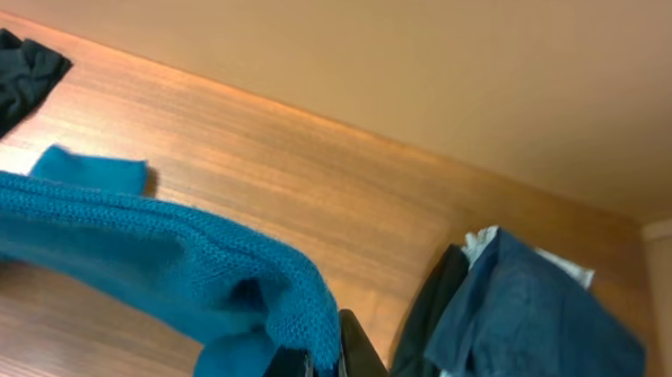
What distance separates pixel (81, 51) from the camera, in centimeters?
65.8
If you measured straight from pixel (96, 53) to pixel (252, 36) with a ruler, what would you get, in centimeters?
32.8
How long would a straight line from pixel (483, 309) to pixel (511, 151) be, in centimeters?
28.9
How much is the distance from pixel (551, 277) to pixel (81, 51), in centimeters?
87.1
